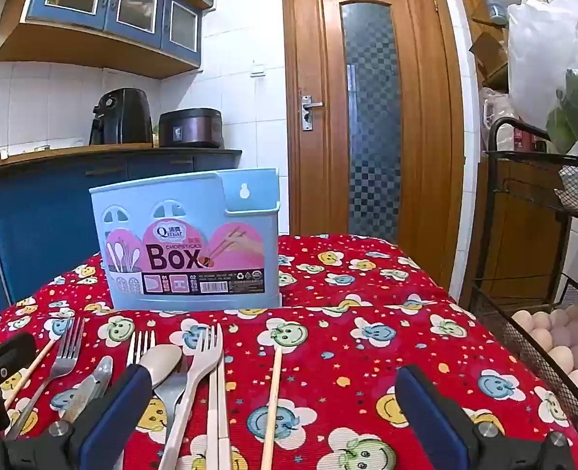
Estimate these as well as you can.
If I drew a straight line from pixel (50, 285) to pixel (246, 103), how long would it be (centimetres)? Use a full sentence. The distance separating pixel (50, 285) and pixel (246, 103) is roughly 138.8 cm.
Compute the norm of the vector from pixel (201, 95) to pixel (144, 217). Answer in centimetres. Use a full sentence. A string stretched from pixel (201, 95) to pixel (144, 217) would measure 154.7 cm.
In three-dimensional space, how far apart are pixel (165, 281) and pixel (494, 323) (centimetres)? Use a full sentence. A string stretched from pixel (165, 281) to pixel (494, 323) would measure 43.1 cm.
